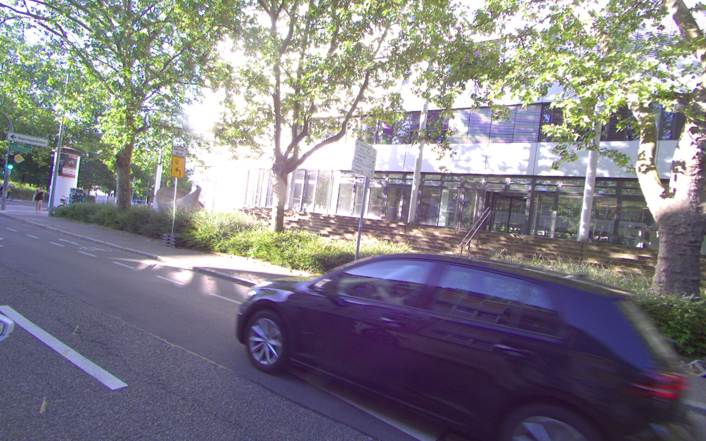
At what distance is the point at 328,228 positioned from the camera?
19.0 meters

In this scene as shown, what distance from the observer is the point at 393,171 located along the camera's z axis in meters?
23.4

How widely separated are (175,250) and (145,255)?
5.38ft

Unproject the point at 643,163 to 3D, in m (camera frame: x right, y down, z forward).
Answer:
(6.13, -1.37, 7.70)

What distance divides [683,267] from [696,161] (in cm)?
186

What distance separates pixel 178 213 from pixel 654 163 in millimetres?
14697

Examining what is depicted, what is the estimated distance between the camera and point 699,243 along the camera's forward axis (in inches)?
255

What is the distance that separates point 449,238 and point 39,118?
1918 inches

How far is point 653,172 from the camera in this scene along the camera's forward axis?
747cm

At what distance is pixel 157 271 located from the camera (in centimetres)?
886

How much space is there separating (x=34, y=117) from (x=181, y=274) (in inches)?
1648

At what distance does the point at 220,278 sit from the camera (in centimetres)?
913

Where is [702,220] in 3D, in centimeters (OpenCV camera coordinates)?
(625, -17, 652)

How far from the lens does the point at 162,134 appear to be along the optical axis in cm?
1944

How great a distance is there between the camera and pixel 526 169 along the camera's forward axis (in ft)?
63.2

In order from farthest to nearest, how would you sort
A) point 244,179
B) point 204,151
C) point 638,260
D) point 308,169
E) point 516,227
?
point 516,227 > point 244,179 > point 308,169 > point 204,151 > point 638,260

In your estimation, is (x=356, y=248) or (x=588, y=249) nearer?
(x=356, y=248)

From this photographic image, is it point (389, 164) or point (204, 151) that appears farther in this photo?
point (389, 164)

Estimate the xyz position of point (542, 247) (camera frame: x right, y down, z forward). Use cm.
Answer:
(751, 67, 1447)

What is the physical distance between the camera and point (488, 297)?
12.7 ft

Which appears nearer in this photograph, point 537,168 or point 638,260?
point 638,260

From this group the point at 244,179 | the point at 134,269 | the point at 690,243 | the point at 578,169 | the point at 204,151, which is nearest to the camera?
the point at 690,243

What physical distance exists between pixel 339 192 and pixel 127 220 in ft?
44.9
